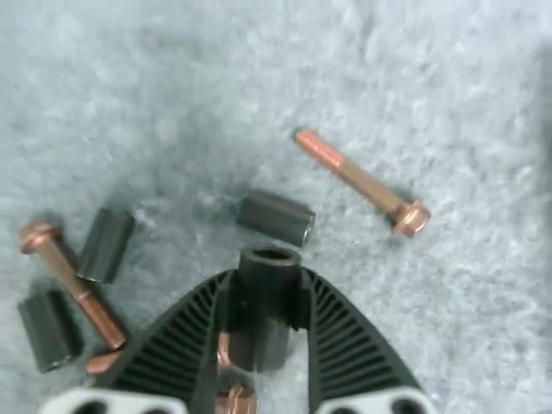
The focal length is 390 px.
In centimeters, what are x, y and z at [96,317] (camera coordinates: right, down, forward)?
(-8.9, 5.2, 18.2)

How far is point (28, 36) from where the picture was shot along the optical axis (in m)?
0.22

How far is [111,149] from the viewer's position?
0.20m

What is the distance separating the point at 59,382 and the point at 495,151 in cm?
23.3

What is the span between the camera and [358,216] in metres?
0.19

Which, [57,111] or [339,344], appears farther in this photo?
[57,111]

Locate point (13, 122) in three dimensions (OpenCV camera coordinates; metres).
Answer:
(-0.150, -0.047, 0.214)

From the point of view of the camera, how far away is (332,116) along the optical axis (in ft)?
0.65

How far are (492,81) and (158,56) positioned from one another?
0.17m

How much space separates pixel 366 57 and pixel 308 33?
34mm

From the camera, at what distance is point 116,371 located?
77 mm

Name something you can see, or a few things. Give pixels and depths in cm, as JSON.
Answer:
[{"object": "loose sleeve", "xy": [276, 218], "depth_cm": 17.5}, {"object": "copper bolt", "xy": [357, 181], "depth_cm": 18.2}, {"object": "dark sleeve", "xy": [265, 301], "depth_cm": 11.3}]

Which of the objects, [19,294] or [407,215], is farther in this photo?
[19,294]

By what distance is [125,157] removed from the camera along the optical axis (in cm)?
20.3

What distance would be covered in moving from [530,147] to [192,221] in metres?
0.17

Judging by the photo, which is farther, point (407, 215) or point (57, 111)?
point (57, 111)

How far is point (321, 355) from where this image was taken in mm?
89

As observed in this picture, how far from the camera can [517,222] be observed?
0.18 metres
